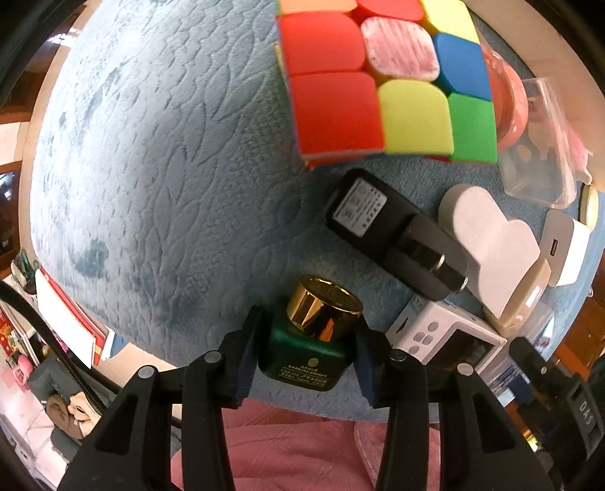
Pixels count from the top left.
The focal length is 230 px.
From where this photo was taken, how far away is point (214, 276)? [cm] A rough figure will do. That's 11 centimeters.
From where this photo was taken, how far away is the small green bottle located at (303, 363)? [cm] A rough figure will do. That's 9 centimeters.
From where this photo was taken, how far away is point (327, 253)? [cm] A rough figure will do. That's 10 centimeters.
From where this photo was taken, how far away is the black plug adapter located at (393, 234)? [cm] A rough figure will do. That's 8 centimeters.
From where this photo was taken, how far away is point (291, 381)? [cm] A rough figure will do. That's 9 centimeters.
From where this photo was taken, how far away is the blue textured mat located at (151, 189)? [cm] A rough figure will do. That's 9 centimeters.
